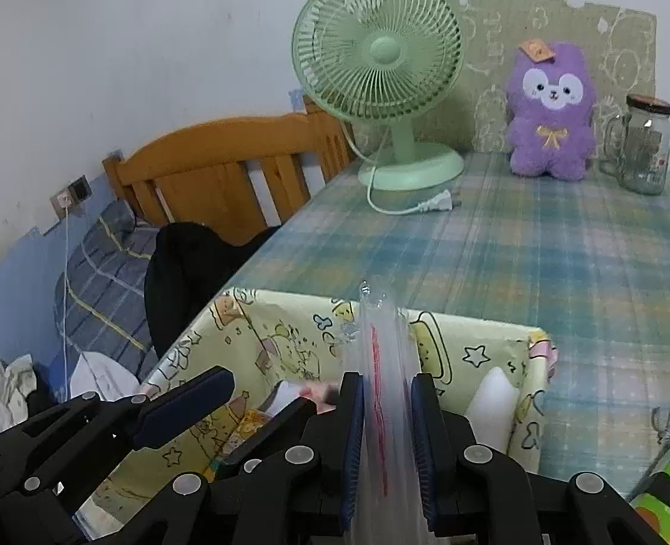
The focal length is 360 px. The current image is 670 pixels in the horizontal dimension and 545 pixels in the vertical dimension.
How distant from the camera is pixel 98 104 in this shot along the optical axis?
0.96m

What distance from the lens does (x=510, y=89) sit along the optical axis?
455mm

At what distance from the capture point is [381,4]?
1.124 feet

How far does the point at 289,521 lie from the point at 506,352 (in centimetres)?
13.4

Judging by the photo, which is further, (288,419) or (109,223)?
(109,223)

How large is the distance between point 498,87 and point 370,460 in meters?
0.60

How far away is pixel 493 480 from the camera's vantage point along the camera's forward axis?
0.06m

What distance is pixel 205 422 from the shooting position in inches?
8.22

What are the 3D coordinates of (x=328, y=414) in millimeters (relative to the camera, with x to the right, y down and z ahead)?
(-3, 41, 99)

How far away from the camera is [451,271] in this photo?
1.146ft

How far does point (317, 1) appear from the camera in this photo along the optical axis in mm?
347

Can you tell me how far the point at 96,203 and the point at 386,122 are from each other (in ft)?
3.78

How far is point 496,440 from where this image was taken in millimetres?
119

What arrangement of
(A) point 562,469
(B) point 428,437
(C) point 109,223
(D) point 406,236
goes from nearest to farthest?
(B) point 428,437 < (A) point 562,469 < (D) point 406,236 < (C) point 109,223

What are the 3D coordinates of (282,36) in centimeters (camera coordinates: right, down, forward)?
(-11.9, -46.6, 60.8)

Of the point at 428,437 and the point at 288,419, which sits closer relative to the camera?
the point at 428,437

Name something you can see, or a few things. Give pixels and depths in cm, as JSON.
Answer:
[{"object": "plastic bag", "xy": [383, 418], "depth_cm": 11.1}, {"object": "box", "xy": [293, 328], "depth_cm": 22.2}]

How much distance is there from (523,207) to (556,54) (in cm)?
26.3
